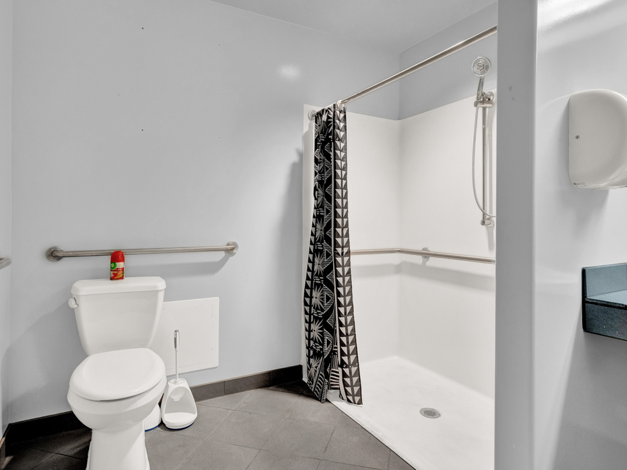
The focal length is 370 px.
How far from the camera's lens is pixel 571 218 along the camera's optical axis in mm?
1084

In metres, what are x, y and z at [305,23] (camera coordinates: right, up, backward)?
(-0.05, 1.43, -2.50)

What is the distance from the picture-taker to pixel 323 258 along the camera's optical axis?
90.0 inches

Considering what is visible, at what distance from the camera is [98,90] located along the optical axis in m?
1.99

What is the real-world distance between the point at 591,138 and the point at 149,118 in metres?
2.07

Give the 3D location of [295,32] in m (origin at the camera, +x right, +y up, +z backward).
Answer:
(-0.12, 1.38, -2.50)

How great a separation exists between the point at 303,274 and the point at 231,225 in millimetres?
599

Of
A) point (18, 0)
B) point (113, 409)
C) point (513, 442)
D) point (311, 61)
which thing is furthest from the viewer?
point (311, 61)

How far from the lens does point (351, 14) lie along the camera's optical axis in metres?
2.38

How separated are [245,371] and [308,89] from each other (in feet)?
6.40

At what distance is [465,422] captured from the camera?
199cm

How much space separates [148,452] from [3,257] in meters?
1.10

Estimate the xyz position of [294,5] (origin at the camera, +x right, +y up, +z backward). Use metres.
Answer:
(-0.11, 1.42, -2.29)

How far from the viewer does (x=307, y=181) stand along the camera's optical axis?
8.29ft

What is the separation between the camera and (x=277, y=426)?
197cm

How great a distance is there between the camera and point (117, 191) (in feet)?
6.69

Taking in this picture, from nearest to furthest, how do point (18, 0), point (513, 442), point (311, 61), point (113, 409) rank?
point (513, 442), point (113, 409), point (18, 0), point (311, 61)

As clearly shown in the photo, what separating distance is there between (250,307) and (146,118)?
1.28 meters

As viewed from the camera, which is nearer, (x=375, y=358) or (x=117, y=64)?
(x=117, y=64)

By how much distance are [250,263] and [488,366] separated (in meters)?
1.61

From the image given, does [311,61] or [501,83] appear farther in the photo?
[311,61]

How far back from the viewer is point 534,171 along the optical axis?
3.20 ft

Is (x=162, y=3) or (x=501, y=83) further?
(x=162, y=3)
